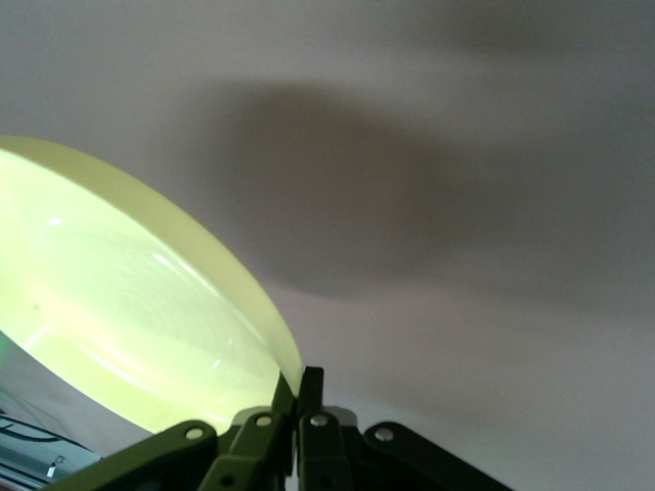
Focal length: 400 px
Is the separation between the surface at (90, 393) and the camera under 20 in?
Yes.
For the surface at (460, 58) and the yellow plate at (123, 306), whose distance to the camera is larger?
surface at (460, 58)
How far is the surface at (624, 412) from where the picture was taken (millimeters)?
331
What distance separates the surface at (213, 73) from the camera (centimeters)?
28.0
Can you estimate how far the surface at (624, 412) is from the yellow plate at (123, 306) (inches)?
15.4
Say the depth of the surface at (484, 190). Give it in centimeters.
26.7
